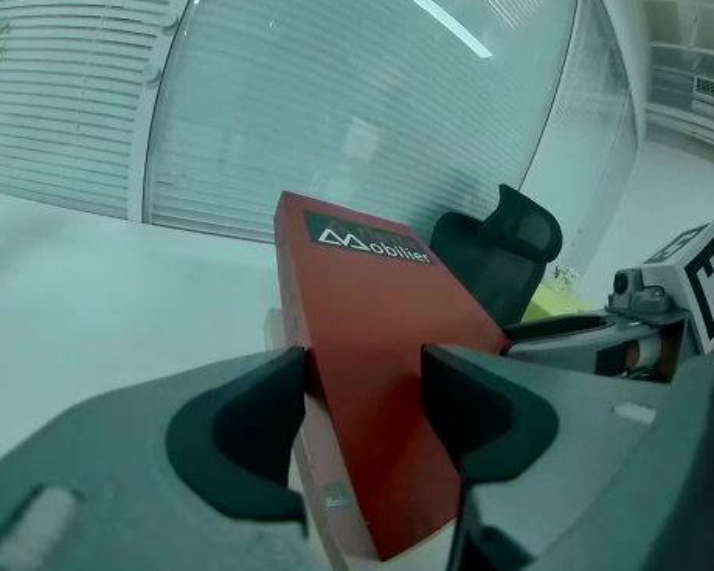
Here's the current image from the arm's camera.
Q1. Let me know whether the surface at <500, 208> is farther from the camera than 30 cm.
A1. Yes

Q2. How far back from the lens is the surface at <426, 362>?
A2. Roughly 9.6 cm

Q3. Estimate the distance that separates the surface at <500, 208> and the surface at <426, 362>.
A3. Roughly 59.1 cm

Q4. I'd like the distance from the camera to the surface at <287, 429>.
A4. Roughly 8.3 cm

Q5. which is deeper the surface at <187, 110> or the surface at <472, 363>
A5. The surface at <187, 110>

